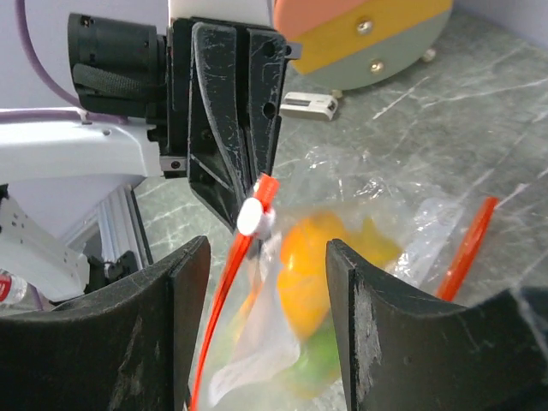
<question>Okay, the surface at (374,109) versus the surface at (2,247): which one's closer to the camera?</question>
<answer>surface at (2,247)</answer>
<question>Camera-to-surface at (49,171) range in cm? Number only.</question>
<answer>29.6</answer>
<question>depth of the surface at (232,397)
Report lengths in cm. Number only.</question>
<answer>47.6</answer>
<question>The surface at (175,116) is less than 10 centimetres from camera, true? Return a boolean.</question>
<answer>False</answer>
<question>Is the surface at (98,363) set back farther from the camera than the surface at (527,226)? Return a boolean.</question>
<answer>False</answer>
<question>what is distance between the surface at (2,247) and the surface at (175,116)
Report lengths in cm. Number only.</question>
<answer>31.7</answer>
